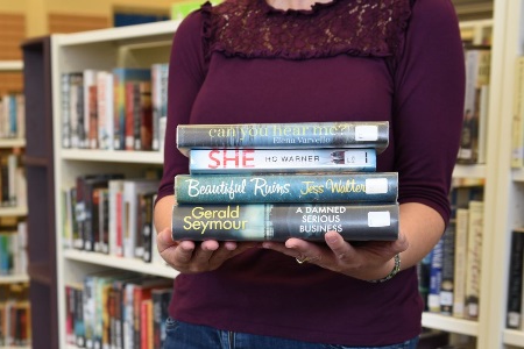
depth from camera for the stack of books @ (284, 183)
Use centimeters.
109.9
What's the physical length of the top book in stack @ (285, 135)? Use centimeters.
22.8
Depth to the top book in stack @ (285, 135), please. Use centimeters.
112.3
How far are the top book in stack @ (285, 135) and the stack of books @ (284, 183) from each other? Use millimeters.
56
